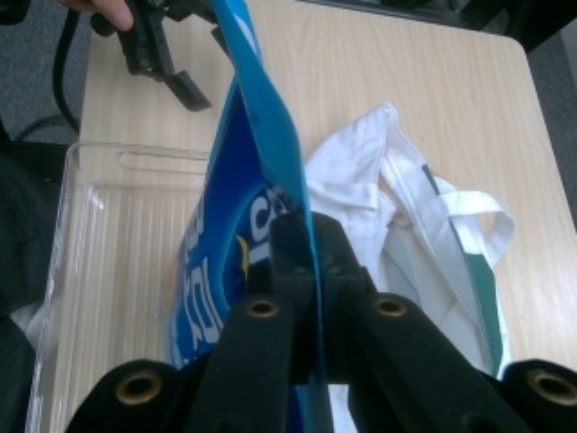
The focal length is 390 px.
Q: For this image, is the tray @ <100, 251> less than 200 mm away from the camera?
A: No.
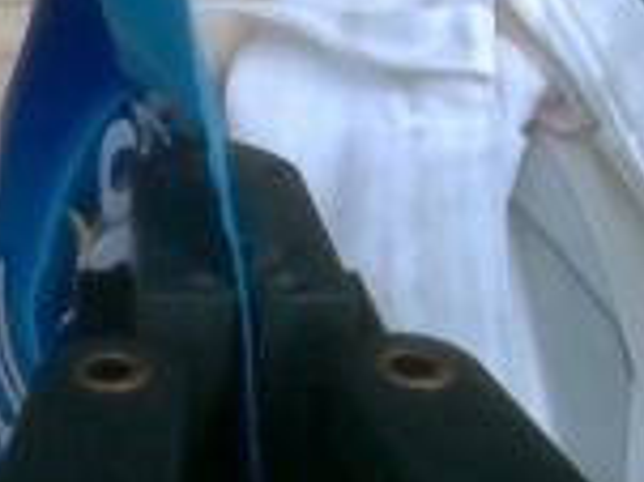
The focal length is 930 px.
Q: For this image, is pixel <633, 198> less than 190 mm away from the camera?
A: No.
